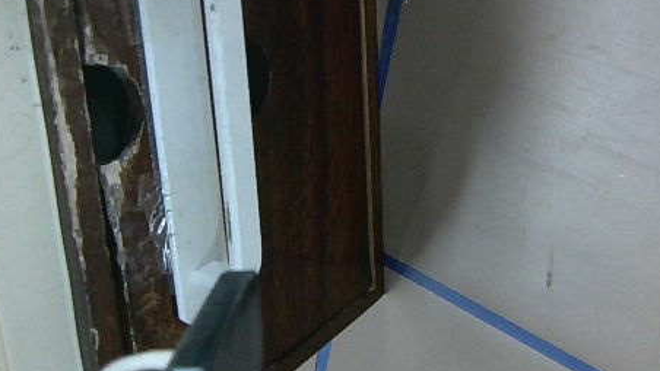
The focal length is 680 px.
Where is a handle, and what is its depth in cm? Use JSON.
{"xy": [208, 192], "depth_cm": 29.1}
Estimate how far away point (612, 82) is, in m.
0.349
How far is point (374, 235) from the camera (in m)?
0.435
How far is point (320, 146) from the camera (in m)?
0.375
